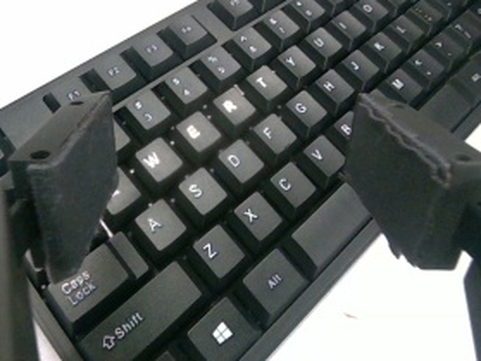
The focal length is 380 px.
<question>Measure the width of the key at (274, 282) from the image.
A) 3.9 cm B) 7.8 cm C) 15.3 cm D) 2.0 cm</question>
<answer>D)</answer>
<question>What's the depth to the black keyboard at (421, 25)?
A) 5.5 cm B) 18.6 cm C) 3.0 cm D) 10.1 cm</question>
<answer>B)</answer>
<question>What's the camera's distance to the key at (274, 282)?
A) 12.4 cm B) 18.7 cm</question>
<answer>A)</answer>
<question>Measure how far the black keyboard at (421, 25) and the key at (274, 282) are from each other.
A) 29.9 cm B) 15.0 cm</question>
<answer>B)</answer>
